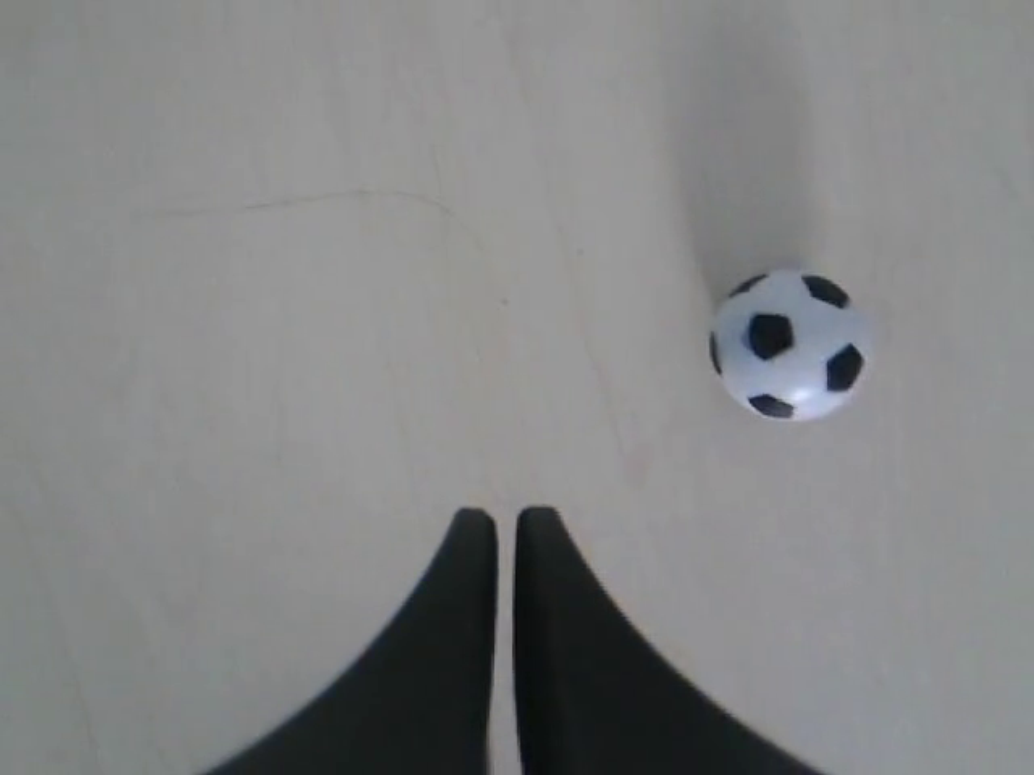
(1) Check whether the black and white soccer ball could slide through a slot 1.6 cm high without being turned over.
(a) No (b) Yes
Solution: (a) No
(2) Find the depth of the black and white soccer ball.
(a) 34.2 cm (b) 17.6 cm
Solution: (b) 17.6 cm
